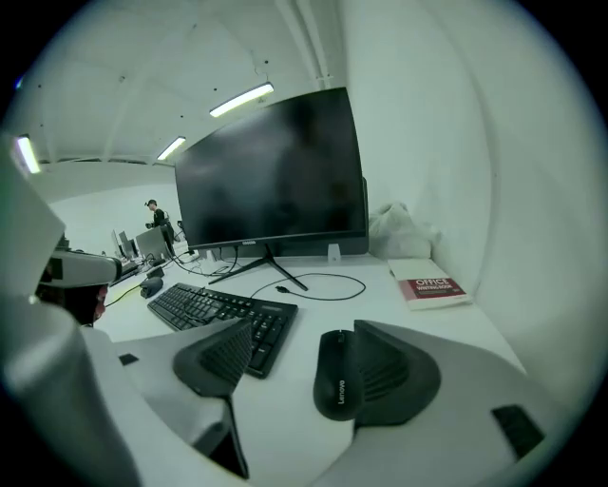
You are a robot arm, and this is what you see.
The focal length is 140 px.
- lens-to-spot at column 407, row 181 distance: 51.8 cm
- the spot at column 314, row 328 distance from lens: 21.7 cm
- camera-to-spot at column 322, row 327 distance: 21.7 cm
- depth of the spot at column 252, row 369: 14.1 cm
